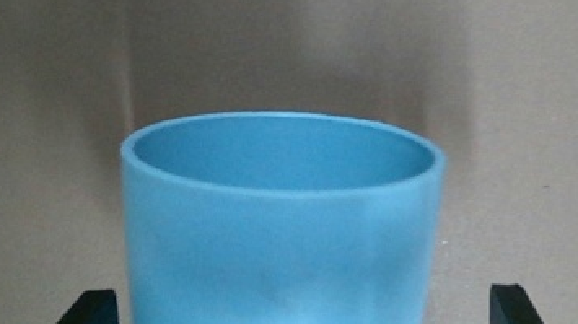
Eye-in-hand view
### How far should you strafe to line up with the cup at (280,297)?
Left: 0.3 centimeters

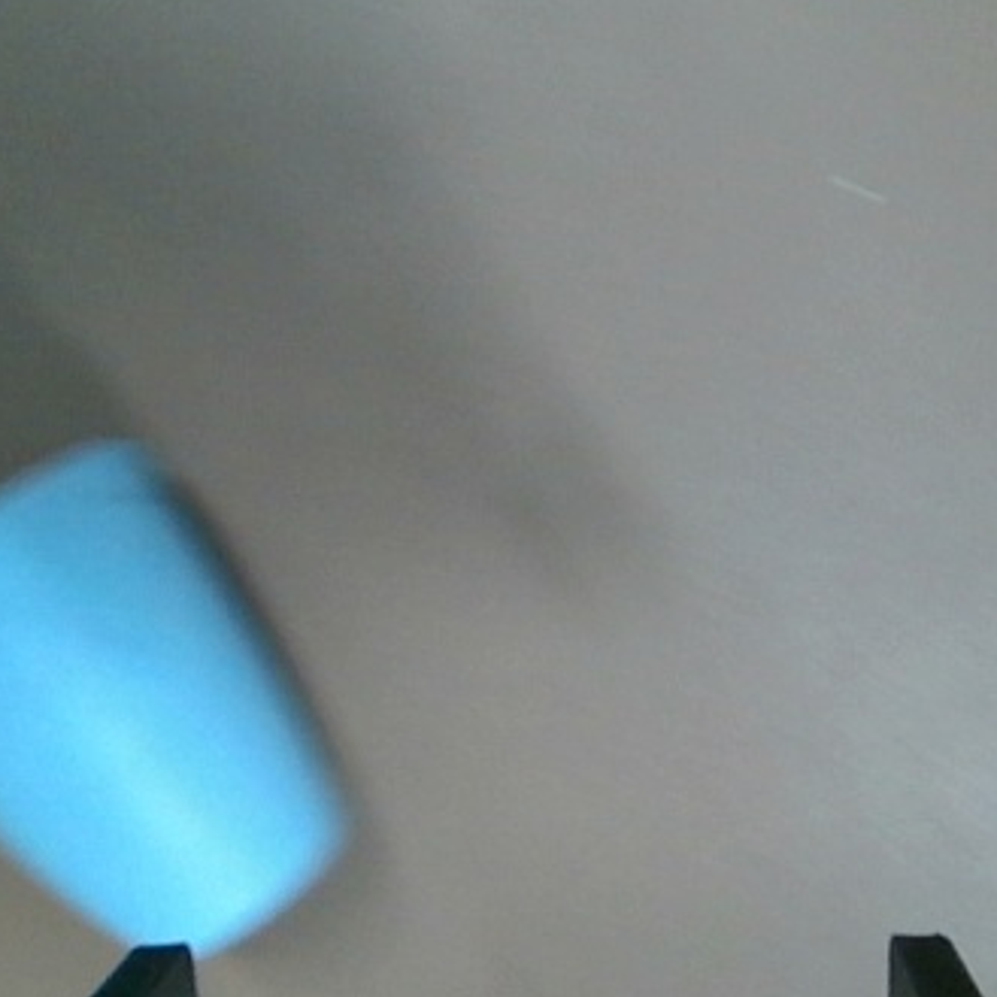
### How far should you strafe to line up with the cup at (71,740)?
Left: 10.6 centimeters

